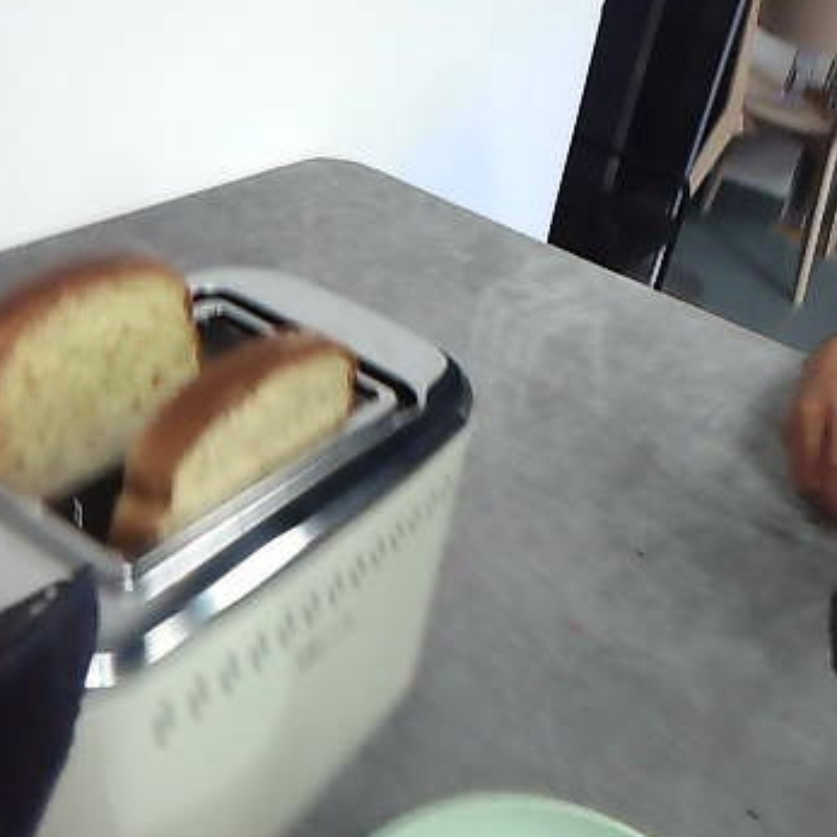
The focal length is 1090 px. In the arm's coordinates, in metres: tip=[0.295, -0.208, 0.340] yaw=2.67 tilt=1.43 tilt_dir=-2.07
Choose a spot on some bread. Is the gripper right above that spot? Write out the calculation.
Bread: pixel (66, 372)
Going straight down, the gripper lands: below the picture
Error right in the picture ≈ -0.128 m
Error up in the picture ≈ 0.244 m
Picture right, in the arm's axes = (cos(yaw), sin(yaw)) = (cos(2.67), sin(2.67)) = (-0.891, 0.454)
Picture up, in the arm's axes = (-sin(yaw), cos(yaw)) = (-0.454, -0.891)
Move = error right × picture right + error up × picture up = -0.128 × (-0.891, 0.454) + 0.244 × (-0.454, -0.891) = (0.003, -0.276) m
Target = tip + move = (0.295, -0.208) + (0.003, -0.276) = (0.298, -0.484) m
Distance to move = √(0.003² + (-0.276)²) = 0.276 m
Lined up (within 0.02 m)? 0.276 ≥ 0.02, so no
